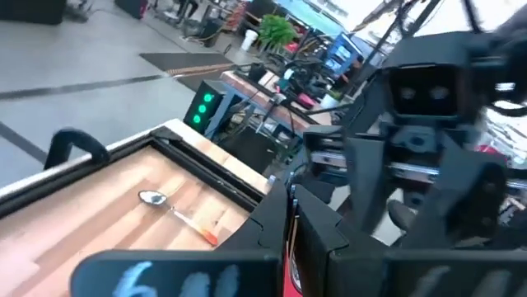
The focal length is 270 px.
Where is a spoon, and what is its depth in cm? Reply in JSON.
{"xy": [151, 197], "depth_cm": 49.7}
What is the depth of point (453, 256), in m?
0.035
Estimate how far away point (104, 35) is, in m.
3.327
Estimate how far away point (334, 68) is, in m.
2.833
